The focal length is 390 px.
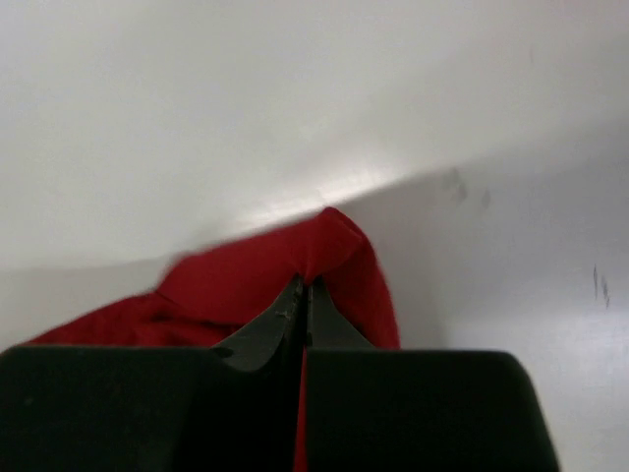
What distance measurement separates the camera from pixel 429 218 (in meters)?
0.215

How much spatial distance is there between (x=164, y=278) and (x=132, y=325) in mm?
38

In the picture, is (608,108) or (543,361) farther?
(543,361)

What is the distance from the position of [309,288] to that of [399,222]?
0.107 meters

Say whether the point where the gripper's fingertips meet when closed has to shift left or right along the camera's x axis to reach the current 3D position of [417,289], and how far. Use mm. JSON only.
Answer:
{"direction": "right", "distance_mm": 61}

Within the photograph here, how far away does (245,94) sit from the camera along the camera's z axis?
0.772 ft

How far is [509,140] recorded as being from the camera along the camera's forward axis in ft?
0.633

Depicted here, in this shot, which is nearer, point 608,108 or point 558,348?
point 608,108

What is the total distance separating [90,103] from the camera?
277mm

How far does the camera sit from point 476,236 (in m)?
0.209

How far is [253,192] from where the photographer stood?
0.248m

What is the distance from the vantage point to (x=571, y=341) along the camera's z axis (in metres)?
0.204

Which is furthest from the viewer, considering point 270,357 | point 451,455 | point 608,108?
point 608,108

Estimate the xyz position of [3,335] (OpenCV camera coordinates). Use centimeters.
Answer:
(-31.8, 10.2, 37.9)

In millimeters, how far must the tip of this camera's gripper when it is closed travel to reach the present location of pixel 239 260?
95

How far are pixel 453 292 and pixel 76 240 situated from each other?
0.965 feet

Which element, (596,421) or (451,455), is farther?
(596,421)

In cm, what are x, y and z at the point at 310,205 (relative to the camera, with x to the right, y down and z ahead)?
(-0.8, -1.7, 23.7)

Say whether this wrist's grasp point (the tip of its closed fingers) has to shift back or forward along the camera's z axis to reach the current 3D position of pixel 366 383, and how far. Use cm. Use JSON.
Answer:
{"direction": "back", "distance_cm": 11.7}

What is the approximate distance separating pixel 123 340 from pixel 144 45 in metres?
0.198

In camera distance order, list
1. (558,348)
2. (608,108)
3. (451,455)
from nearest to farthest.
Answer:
1. (451,455)
2. (608,108)
3. (558,348)

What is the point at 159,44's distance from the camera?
0.247m

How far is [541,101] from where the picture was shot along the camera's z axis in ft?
0.606

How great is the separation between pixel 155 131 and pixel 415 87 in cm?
17.5

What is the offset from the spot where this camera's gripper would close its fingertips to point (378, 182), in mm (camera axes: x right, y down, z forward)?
(37, -48, 71)

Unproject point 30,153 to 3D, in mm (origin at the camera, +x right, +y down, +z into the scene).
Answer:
(-237, -64, 309)

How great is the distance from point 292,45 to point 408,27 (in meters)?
0.065
